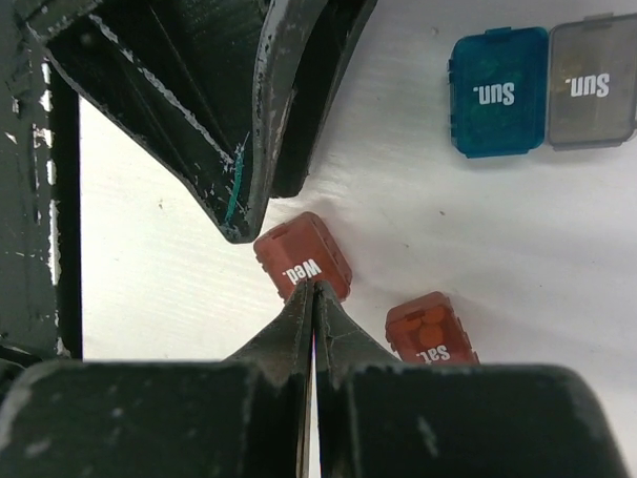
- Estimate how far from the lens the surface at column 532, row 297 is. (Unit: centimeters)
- The camera is 17.5 cm from the surface at column 532, row 297.
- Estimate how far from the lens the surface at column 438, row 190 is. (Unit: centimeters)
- The camera is 17.0 cm from the surface at column 438, row 190.
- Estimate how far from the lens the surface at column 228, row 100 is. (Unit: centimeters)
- The camera is 10.6 cm from the surface at column 228, row 100.
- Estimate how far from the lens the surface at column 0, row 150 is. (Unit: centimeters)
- The camera is 20.2 cm from the surface at column 0, row 150.
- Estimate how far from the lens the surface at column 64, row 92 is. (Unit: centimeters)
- The camera is 19.0 cm from the surface at column 64, row 92.
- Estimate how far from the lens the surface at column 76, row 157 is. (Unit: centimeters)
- The camera is 20.0 cm from the surface at column 76, row 157.
